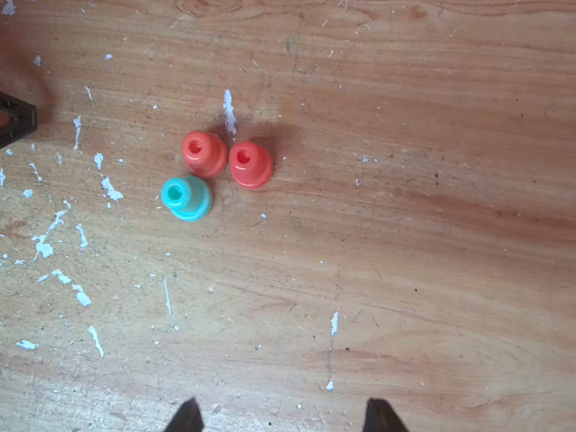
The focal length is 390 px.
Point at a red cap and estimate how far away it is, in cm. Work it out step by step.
Position in the image: (251, 161)
Edge pixels: (251, 142), (251, 189)
Apparent span = 189 - 142 = 47 px
Actual span: about 2.8 cm
Depth = focal length * actual span / apparent span = 390 * 2.8 / 47 = 23.2 cm
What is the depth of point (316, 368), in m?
0.234
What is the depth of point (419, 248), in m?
0.237
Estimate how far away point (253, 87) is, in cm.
25.4
